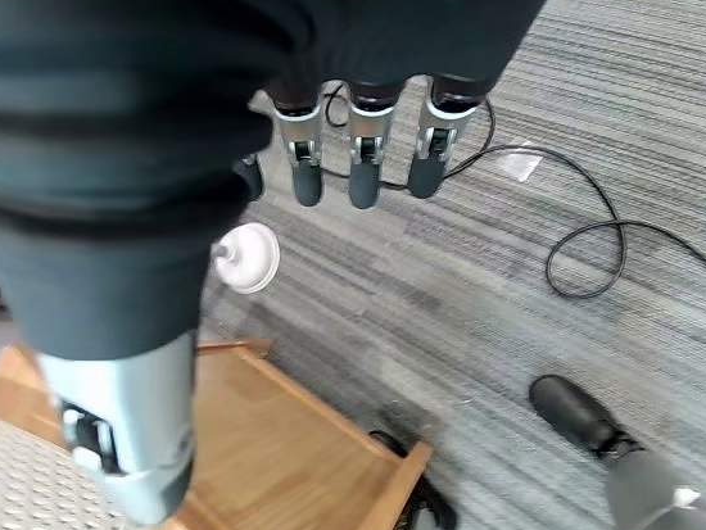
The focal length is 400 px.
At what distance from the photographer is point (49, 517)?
0.20 m

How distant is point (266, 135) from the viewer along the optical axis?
6.3cm

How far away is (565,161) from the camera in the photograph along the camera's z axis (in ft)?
2.02

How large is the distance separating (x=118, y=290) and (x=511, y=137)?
0.68m

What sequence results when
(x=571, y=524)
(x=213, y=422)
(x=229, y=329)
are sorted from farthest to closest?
(x=229, y=329) → (x=571, y=524) → (x=213, y=422)

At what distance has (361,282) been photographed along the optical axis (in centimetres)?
69.3

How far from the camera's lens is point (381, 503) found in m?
0.42

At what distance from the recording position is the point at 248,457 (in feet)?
1.25

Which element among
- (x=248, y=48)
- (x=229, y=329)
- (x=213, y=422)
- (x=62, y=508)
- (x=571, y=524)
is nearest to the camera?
(x=248, y=48)

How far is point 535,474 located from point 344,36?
2.130ft

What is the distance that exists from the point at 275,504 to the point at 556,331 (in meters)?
0.45

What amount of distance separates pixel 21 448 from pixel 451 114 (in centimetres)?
32.3

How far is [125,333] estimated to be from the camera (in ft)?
0.16

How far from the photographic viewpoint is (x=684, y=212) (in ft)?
1.84

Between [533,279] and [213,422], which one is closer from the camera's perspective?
[213,422]

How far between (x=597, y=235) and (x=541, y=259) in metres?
0.07

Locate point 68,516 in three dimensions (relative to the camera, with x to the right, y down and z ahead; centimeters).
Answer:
(-16.2, 14.3, 20.9)

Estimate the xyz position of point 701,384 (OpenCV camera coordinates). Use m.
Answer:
(0.434, 0.150, 0.528)

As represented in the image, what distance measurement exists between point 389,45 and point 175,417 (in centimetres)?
7.3

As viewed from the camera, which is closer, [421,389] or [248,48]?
[248,48]

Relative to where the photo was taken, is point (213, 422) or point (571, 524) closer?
point (213, 422)

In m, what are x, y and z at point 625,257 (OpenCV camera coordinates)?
(0.363, -0.008, 0.576)

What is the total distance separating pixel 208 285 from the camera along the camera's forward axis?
0.81 metres
